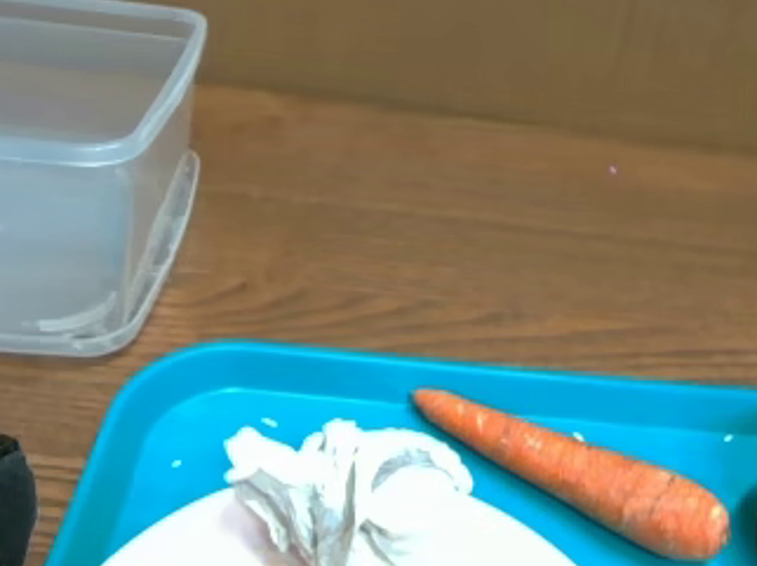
(1) Would moving the gripper to the right take it toward the carrot? Answer in JSON.
Solution: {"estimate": true}
(2) Picture the gripper moving 10 cm forward the way it points: would its fingertips end up short of the teal tray located at column 222, row 386? Answer in JSON.
Solution: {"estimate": true}
(3) With the white plate located at column 201, row 562 as the goal, is the required motion of the carrot to the left or to the right in the image? Answer in JSON.
Solution: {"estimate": "left"}
